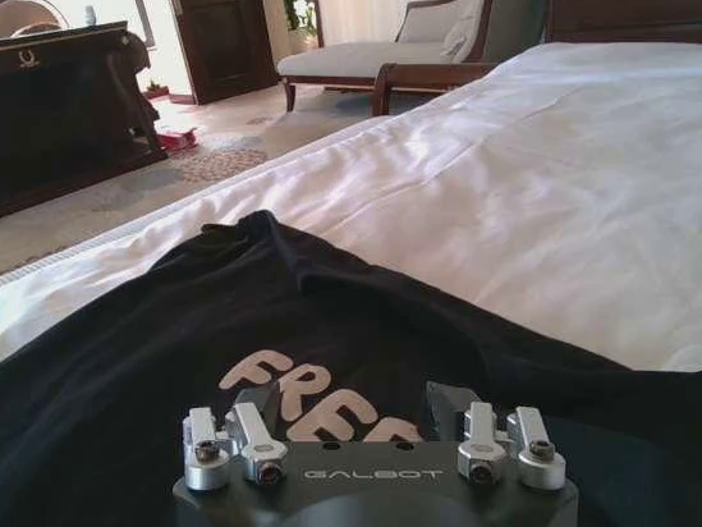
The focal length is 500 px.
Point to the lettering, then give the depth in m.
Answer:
(301, 388), 0.333 m

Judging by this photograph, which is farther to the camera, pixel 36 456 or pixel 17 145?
pixel 17 145

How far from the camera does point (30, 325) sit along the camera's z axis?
45.2 cm

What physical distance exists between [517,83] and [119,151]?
2.902 m

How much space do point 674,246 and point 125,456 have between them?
46.2 cm

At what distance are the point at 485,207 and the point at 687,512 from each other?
0.380 m

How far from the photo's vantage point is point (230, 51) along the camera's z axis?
4745 millimetres

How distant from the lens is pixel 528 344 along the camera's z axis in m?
0.338

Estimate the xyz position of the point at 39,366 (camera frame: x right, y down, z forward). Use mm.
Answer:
(-238, 79, 368)

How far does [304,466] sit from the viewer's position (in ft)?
0.432

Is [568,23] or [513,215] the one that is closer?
[513,215]

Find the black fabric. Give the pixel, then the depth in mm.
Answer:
(122,397), 336 mm

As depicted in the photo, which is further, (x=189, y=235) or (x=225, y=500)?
(x=189, y=235)

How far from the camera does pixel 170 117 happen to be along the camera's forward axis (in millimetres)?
4361

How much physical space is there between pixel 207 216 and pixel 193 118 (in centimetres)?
391.1

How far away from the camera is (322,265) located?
1.428 feet

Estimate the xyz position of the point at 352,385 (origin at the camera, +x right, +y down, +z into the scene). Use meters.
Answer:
(0.001, 0.083, 0.335)

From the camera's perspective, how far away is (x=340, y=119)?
3.547 metres

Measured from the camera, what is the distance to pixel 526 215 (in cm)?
52.6
